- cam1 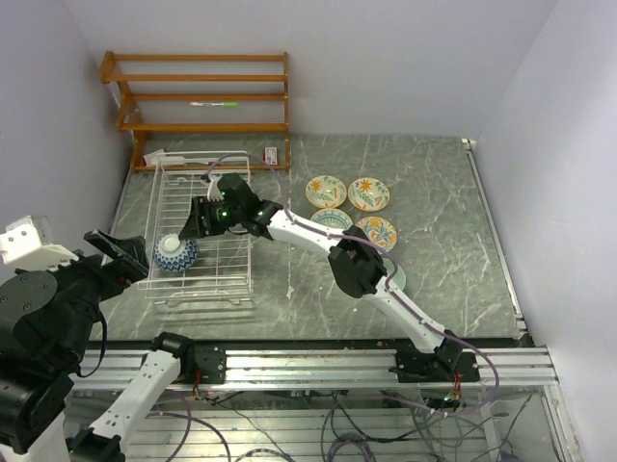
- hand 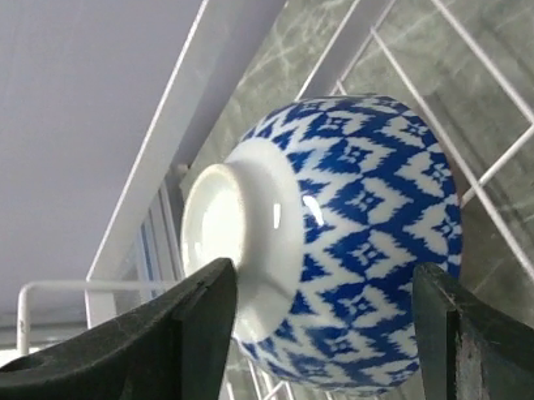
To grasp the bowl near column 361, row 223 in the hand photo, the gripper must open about 0.099 m.
